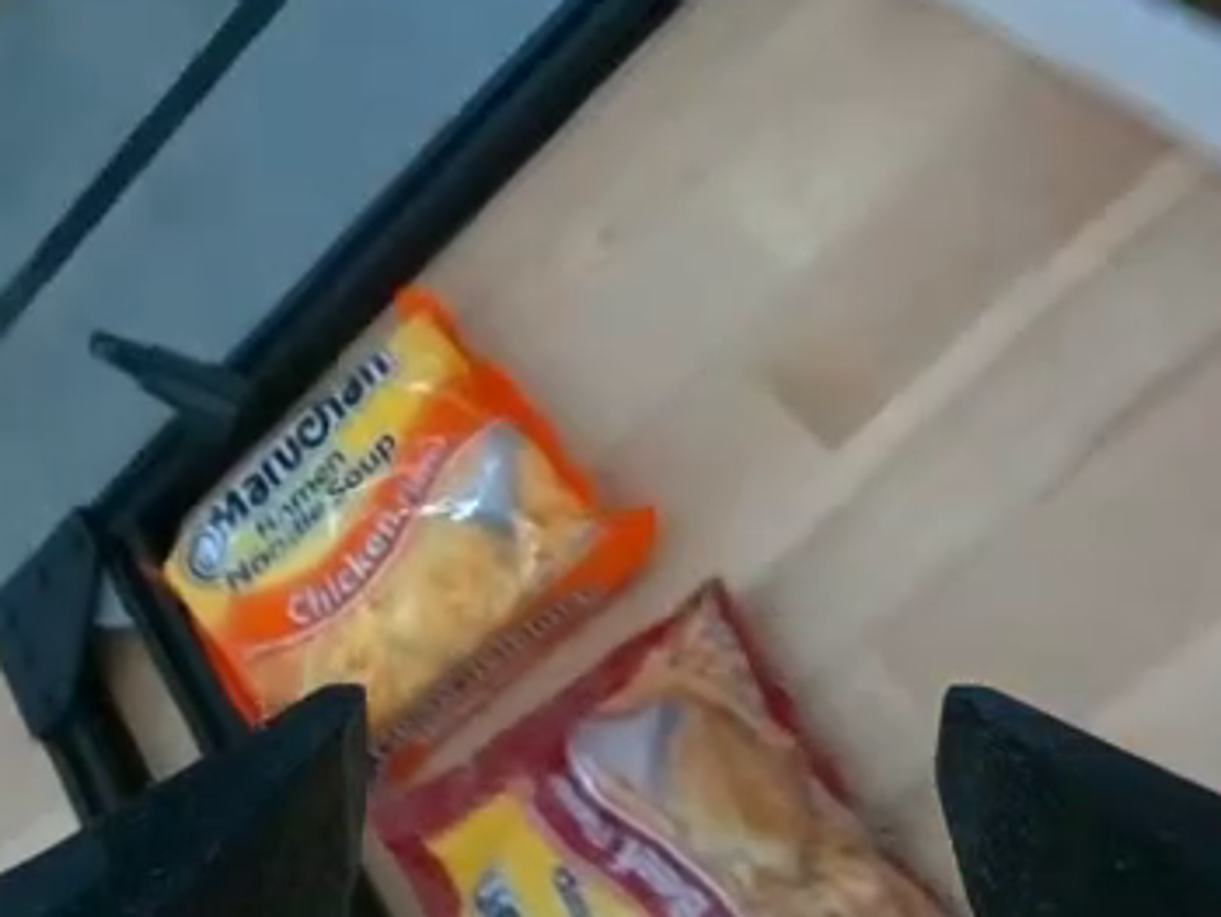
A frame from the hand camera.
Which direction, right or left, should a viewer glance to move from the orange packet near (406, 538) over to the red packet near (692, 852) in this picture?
right
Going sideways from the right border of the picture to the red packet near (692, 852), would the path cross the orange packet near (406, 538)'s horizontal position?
no
